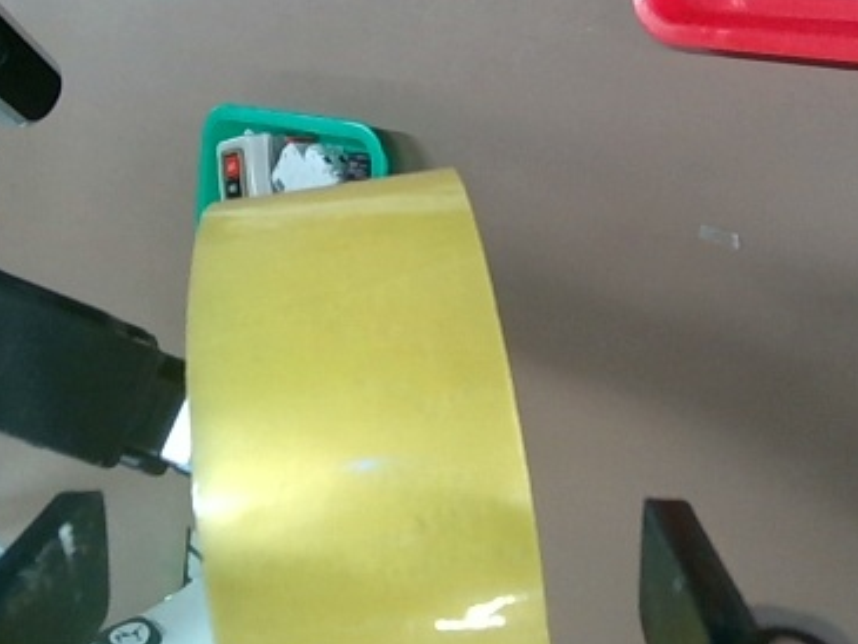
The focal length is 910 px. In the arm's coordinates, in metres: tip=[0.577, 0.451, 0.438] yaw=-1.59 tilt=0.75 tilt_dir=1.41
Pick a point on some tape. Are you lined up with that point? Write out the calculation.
Tape: pixel (367, 522)
Where the gripper would land if lowered straight down: (383, 518)
Offset right in the picture ≈ 0.008 m
Offset up in the picture ≈ 0.004 m
Picture right, in the arm's axes = (cos(yaw), sin(yaw)) = (cos(-1.59), sin(-1.59)) = (-0.019, -1.000)
Picture up, in the arm's axes = (-sin(yaw), cos(yaw)) = (1.000, -0.019)
Move = offset right * picture right + offset up * picture up = 0.008 * (-0.019, -1.000) + 0.004 * (1.000, -0.019) = (0.004, -0.008) m
Goal = tip + move = (0.577, 0.451) + (0.004, -0.008) = (0.581, 0.443) m
Distance to move = sqrt(0.004^2 + (-0.008)^2) = 0.009 m
Lined up (within 0.02 m)? 0.009 < 0.02, so yes
